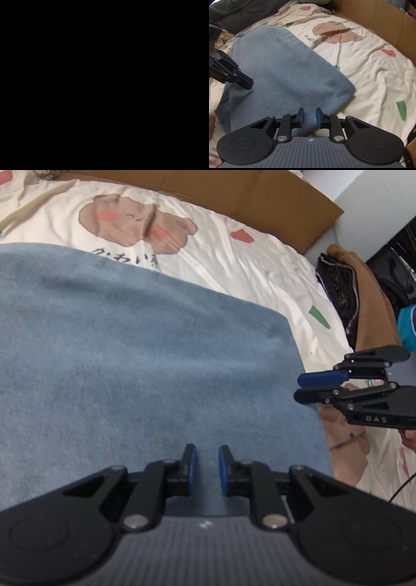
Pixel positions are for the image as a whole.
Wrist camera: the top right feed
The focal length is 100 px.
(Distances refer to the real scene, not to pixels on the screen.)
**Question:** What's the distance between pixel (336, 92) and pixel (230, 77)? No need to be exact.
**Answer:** 235 mm.

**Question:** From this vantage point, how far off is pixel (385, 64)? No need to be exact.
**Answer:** 253 mm.

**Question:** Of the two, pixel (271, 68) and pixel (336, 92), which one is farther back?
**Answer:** Pixel (271, 68).

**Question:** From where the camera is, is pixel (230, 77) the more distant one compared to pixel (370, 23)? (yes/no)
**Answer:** No.

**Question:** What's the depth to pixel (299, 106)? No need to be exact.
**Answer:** 177 mm.

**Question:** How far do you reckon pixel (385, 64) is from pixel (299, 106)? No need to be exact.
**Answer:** 310 mm.

